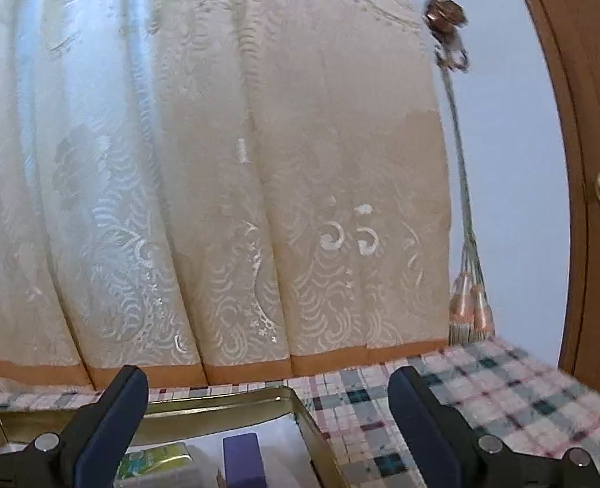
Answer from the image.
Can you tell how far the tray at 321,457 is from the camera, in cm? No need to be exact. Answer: It's about 20 centimetres away.
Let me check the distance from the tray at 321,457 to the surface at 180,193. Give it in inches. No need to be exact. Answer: The distance is about 11 inches.
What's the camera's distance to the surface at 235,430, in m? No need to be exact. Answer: Close to 0.26 metres.
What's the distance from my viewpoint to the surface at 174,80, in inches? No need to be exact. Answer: The camera is 13 inches from the surface at 174,80.
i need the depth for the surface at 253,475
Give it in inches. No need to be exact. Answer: It's 6 inches away.
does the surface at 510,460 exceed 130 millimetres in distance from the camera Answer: No.
